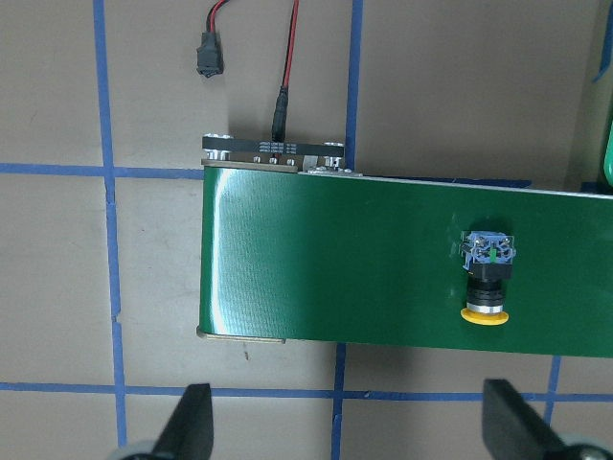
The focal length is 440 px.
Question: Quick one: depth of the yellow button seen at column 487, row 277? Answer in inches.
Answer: About 14.9 inches

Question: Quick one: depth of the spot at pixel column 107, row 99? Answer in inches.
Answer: About 17.0 inches

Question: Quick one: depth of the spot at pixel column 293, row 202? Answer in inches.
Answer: About 15.0 inches

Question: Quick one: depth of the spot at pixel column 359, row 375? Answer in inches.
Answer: About 19.4 inches

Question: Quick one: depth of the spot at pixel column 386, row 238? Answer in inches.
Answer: About 15.2 inches

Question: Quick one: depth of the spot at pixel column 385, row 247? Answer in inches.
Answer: About 15.3 inches

